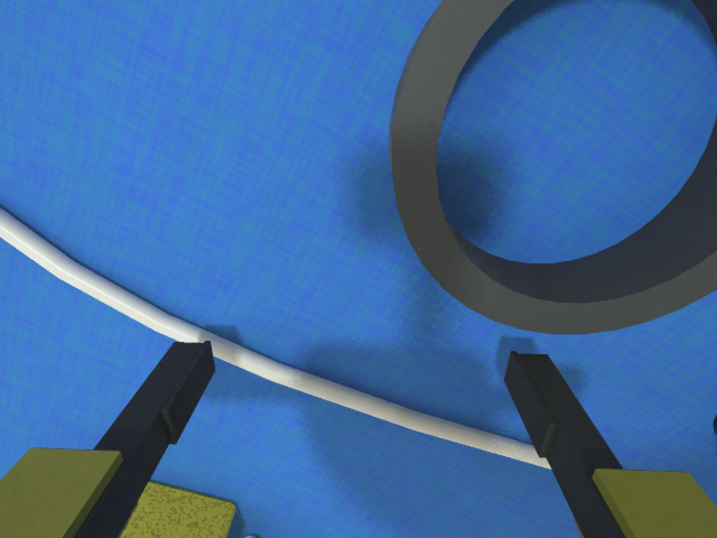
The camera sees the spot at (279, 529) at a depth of 7.5 in.
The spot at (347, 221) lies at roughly 4.7 in from the camera.
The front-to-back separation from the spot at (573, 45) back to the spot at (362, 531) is 3.6 in.
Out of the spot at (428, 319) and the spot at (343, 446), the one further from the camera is the spot at (343, 446).
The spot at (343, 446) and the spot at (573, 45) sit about 6.2 in from each other.
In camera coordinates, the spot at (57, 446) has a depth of 6.7 in.
